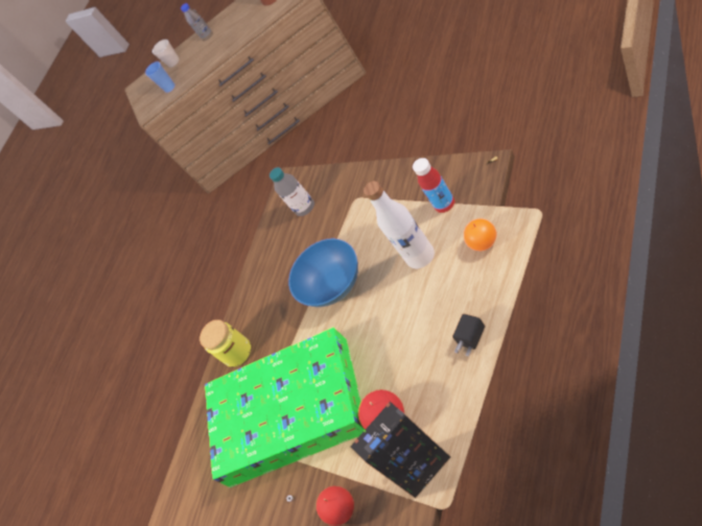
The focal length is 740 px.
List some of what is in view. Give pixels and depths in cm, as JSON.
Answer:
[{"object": "bowl", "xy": [324, 272], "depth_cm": 154.3}, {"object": "box", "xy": [282, 408], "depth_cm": 134.7}, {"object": "bottle", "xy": [400, 228], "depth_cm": 134.1}]

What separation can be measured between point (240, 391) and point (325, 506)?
304 millimetres

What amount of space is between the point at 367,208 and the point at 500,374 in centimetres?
78.9

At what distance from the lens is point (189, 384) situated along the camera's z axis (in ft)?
8.601

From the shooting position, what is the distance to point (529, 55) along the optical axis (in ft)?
8.888

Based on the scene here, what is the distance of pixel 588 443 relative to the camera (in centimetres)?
191.6

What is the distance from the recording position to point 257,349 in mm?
1525

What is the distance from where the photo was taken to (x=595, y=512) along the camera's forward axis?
1824 mm

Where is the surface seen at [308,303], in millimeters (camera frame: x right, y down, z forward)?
(-86, 81, 1486)

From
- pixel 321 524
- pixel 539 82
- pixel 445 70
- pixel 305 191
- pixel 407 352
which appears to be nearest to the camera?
pixel 321 524

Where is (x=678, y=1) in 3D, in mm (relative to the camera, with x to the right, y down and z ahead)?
(1100, -881, 2531)

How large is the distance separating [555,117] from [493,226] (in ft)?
4.210

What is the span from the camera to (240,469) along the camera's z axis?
1.325 meters

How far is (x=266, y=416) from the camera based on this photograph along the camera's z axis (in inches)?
53.26

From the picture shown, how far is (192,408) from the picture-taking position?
4.986 ft

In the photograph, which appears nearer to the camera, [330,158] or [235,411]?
[235,411]

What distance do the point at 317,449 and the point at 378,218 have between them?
0.431 m

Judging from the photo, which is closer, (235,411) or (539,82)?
(235,411)
